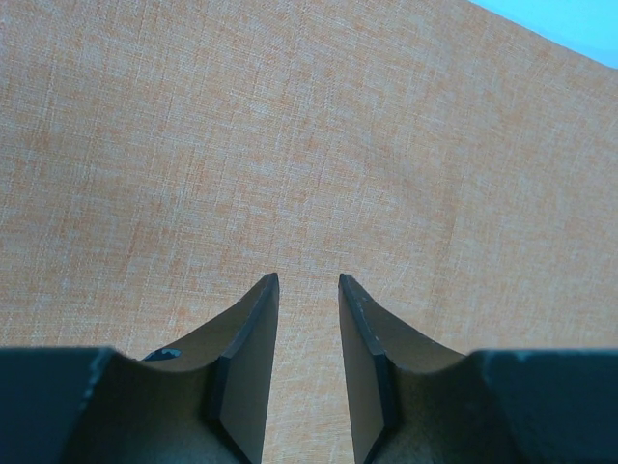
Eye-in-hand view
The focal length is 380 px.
In the comparison between pixel (79, 239) and pixel (558, 305), the closer to the camera is pixel (79, 239).
The distance from the camera to pixel (333, 376) is 13 inches.
The depth at pixel (14, 261) is 9 inches.
In this photo, of pixel (138, 127) and pixel (459, 248), the more distant one is pixel (459, 248).
